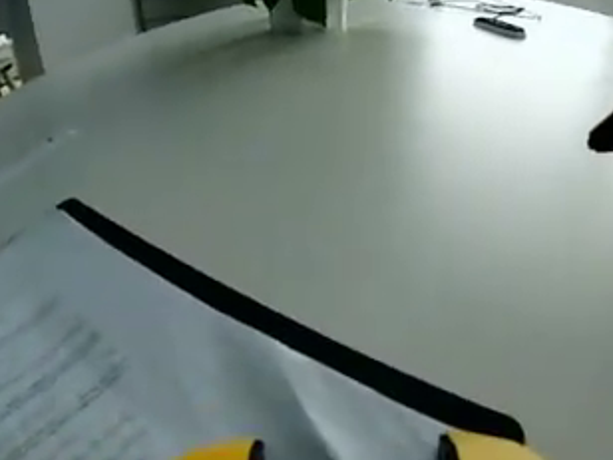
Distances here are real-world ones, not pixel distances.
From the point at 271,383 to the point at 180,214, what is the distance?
5.58 inches

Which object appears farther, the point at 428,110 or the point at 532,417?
the point at 428,110

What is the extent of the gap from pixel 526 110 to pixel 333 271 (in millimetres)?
262

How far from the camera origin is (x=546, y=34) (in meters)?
0.641

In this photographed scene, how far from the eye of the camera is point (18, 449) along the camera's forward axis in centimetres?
11.6

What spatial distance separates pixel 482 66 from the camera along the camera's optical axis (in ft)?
1.447

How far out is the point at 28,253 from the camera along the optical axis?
0.223 meters

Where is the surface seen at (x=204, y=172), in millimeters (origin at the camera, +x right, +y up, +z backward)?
(-72, 40, -285)

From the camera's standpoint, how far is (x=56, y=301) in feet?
0.603

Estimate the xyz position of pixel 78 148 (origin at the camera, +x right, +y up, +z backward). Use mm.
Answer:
(-224, 81, -364)

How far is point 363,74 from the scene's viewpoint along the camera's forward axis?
43.1 centimetres

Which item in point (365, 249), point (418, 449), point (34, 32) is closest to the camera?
point (418, 449)

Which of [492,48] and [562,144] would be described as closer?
[562,144]

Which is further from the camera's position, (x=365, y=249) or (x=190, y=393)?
(x=365, y=249)

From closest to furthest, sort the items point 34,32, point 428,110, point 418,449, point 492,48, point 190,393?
point 418,449
point 190,393
point 428,110
point 492,48
point 34,32

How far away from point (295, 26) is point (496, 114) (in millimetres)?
440

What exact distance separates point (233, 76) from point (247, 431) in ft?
1.415

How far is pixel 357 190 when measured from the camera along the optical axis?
9.63 inches

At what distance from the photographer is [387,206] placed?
0.751 ft

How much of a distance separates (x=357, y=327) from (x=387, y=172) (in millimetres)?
124

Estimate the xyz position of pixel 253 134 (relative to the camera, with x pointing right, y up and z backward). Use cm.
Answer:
(-4.2, 7.5, -32.5)

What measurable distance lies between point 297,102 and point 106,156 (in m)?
0.178

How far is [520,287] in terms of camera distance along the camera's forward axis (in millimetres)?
170
